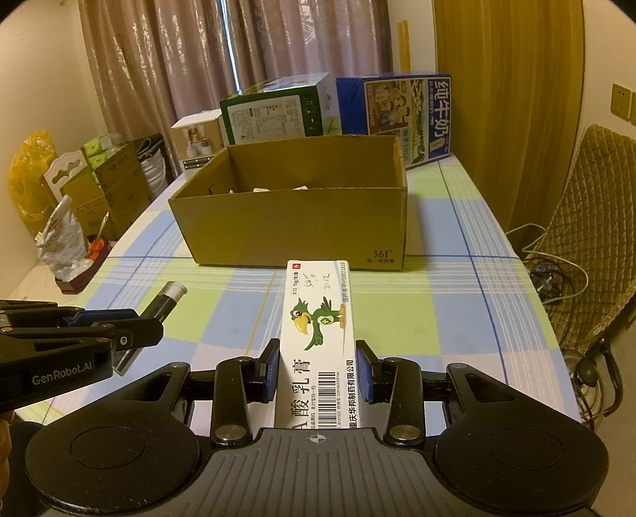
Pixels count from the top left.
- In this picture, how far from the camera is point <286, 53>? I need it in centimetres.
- About 122.6 cm from the camera.
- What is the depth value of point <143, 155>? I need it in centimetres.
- Its depth is about 134.5 cm.
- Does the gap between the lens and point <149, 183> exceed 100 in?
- No.
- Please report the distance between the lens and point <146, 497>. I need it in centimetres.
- Approximately 3.4 cm.
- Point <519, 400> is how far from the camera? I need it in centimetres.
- Looks like 6.0 cm.
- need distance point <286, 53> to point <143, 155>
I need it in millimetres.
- It's about 940 mm.
